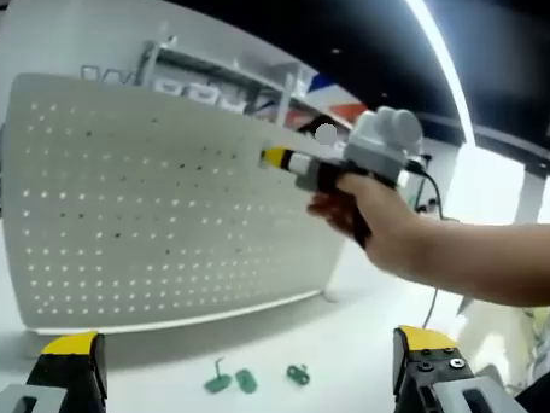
viewer distance to pixel (281, 87) = 2.63 m
pixel (274, 329) z-depth = 0.48 m
which nearer pixel (192, 146) vs pixel (416, 249) = pixel (416, 249)
